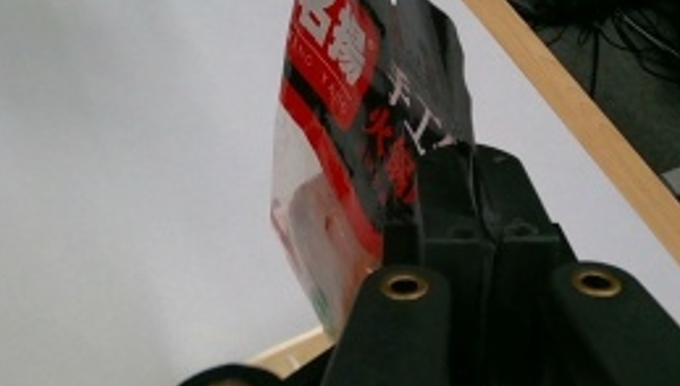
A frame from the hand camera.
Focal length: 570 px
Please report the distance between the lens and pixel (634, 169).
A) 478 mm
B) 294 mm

A)

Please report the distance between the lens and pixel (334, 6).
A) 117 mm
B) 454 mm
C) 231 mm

A)

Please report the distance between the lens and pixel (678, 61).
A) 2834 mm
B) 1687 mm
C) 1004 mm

B)

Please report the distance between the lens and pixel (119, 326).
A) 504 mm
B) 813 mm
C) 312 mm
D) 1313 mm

C)

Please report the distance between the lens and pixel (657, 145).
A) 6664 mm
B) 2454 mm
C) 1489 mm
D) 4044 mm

C)

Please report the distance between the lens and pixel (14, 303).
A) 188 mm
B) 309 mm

B)

